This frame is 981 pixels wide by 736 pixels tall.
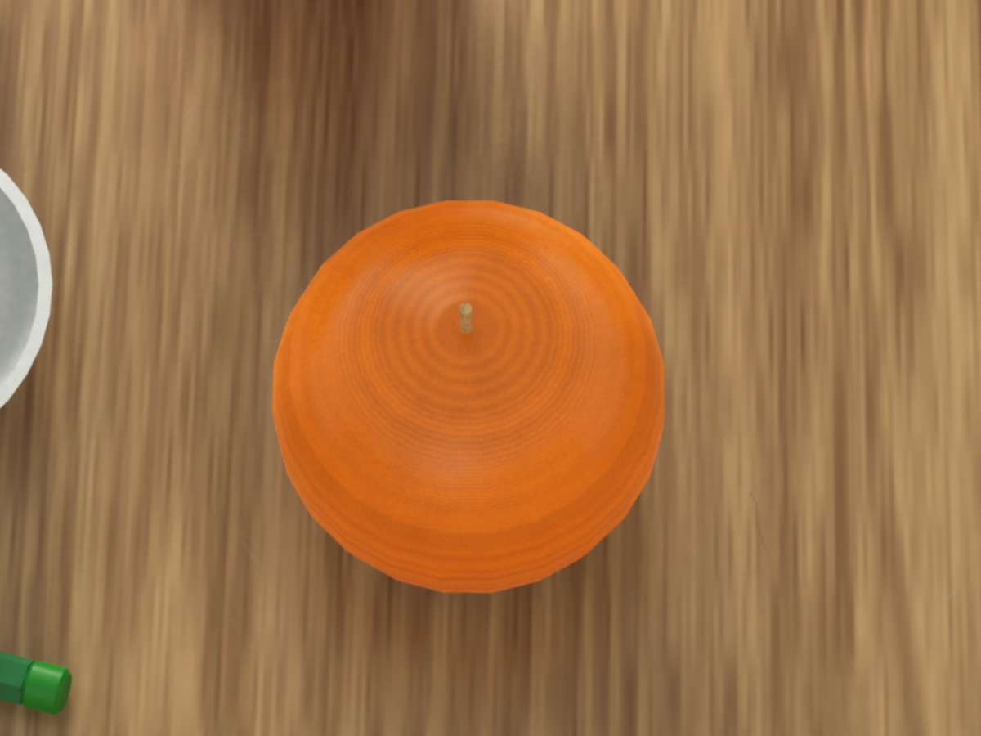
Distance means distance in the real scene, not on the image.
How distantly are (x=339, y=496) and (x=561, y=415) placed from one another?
0.050m

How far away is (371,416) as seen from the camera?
770mm

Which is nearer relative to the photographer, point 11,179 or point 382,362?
point 382,362

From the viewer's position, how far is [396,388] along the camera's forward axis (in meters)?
0.768

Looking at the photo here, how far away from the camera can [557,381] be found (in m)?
0.770

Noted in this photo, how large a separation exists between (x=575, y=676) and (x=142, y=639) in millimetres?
96

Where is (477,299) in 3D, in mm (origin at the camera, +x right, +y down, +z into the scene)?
(-3, -14, 772)

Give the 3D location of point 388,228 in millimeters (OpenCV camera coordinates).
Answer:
(-21, -29, 793)

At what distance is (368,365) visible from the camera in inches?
30.39

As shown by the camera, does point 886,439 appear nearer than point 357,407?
No

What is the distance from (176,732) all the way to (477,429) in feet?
0.354

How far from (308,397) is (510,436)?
0.045 metres

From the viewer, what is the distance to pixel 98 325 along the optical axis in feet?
2.805

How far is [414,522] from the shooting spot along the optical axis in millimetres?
775

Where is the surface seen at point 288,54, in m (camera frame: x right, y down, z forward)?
(-0.047, -0.073, 0.880)

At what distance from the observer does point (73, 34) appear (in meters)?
0.882

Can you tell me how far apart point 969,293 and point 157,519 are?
19.1cm

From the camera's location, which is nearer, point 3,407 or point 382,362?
point 382,362

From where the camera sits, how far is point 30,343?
831mm

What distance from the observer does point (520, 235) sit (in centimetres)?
78.5

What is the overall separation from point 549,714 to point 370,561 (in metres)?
0.057
